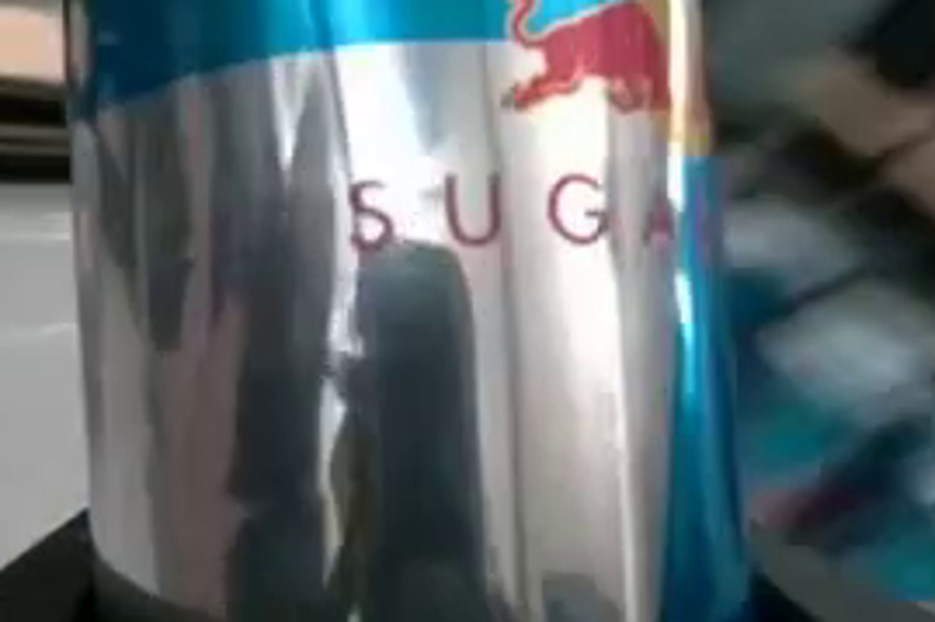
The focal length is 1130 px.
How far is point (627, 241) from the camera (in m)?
0.077
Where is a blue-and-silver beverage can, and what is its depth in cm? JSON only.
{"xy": [391, 363], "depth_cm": 7.4}
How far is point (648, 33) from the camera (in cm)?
7.9
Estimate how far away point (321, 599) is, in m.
0.074
